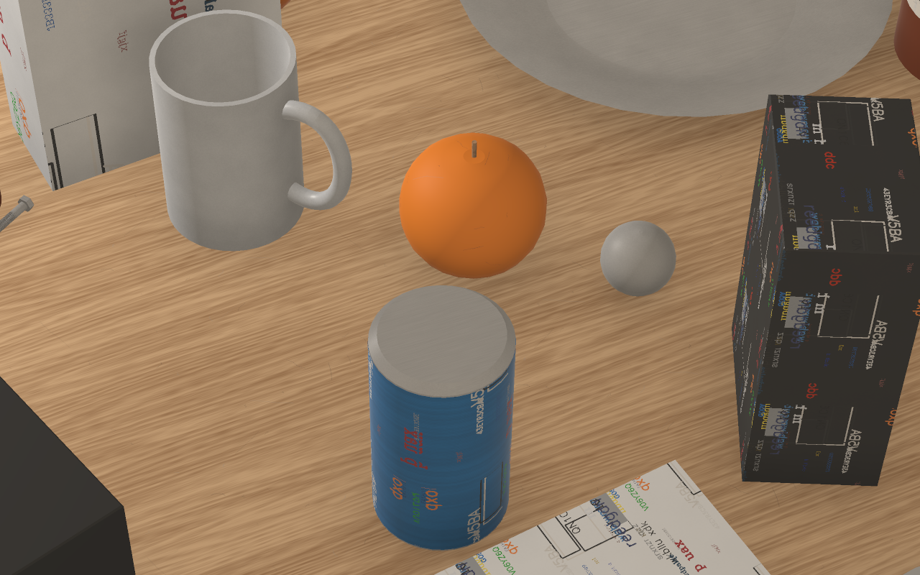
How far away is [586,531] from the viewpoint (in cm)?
99.1

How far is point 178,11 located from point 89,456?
0.247 meters

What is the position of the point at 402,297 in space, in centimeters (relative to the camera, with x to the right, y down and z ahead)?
(-2.6, 0.5, 95.8)

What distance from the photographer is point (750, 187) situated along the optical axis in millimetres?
1184

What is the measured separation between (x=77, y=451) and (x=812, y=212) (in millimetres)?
380

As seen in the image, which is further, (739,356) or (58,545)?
(739,356)

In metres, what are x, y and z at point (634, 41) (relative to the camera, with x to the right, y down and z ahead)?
(0.103, -0.146, 1.261)

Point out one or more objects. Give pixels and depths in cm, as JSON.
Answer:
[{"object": "box", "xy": [827, 289], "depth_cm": 93.9}, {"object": "mug", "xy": [236, 143], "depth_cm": 108.8}]

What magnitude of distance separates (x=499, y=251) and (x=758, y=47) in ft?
0.850

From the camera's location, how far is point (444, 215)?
1.085 meters

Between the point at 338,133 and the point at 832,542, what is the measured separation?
0.322 metres

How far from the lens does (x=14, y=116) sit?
3.930 feet

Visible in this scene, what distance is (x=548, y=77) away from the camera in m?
1.213

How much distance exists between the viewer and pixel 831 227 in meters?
0.931

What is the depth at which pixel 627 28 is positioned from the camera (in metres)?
1.269

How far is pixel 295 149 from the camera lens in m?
1.126

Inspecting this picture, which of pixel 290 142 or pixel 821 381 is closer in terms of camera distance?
pixel 821 381

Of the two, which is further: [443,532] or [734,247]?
[734,247]
